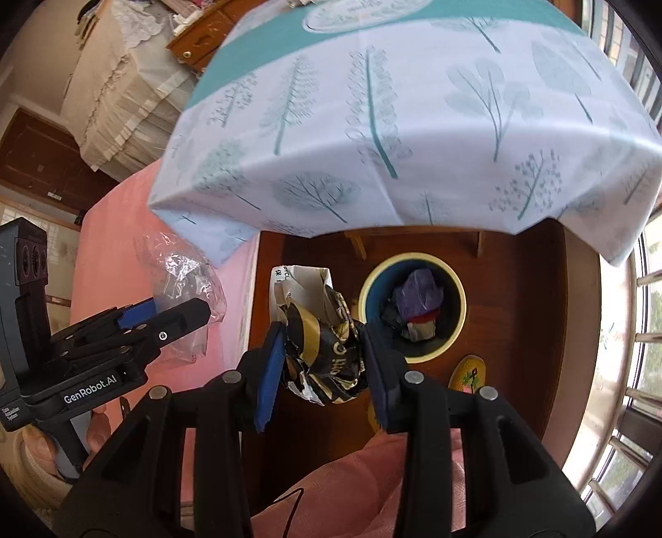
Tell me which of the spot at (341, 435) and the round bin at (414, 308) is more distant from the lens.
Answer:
The spot at (341, 435).
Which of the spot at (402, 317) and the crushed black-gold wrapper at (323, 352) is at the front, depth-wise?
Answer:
The crushed black-gold wrapper at (323, 352).
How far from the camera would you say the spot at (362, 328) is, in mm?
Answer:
113 millimetres.
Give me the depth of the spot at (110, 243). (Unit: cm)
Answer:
73.7 centimetres.
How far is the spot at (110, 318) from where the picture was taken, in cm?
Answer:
14.3 centimetres.
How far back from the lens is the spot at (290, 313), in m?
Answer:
0.122 metres.
